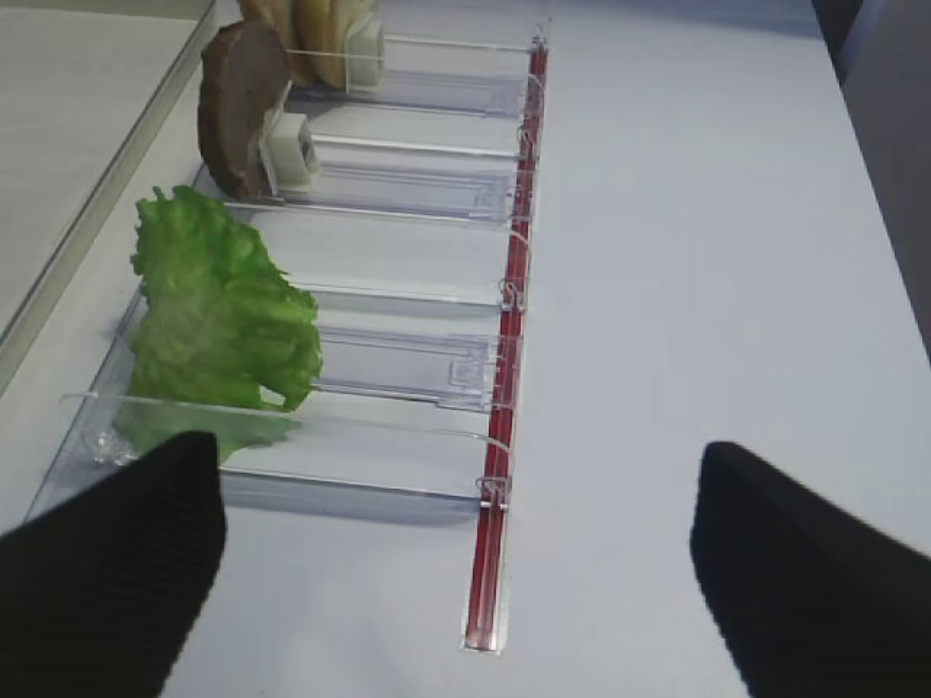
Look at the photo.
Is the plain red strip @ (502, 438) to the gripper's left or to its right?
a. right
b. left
a
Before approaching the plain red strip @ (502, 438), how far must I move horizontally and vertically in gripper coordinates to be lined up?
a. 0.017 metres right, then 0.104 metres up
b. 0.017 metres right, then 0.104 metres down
b
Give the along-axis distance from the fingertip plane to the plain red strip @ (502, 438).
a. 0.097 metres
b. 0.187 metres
b
